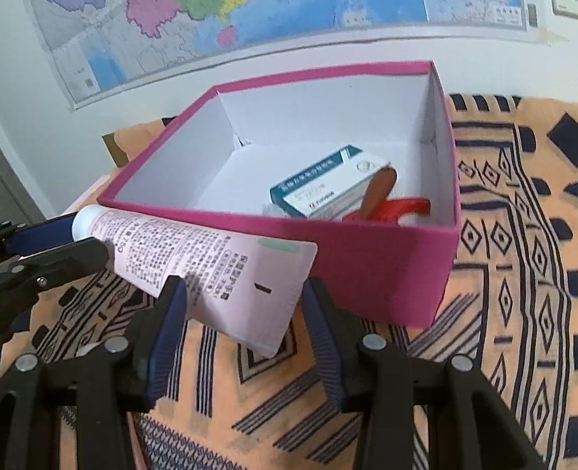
How far does the camera sit from the surface at (158, 274) (meters)? 0.134 m
Does the gap between the lens and the surface at (389, 42) exceed 0.5 m? Yes or no? no
Quick one: the surface at (47, 202) or the surface at (292, 86), which is farther out from the camera? the surface at (47, 202)
What is the distance between the surface at (47, 202) and the surface at (292, 86), measured point to point (meters)? 1.377 m
Tell me the distance between the surface at (291, 72) and the surface at (158, 274). Use meters. 0.302 m
Can you tell if the surface at (391, 297) is closer to the camera than the surface at (291, 72)? Yes or no? yes
How far off is the surface at (507, 248) from whoever took this picture (meters)? 0.229 m
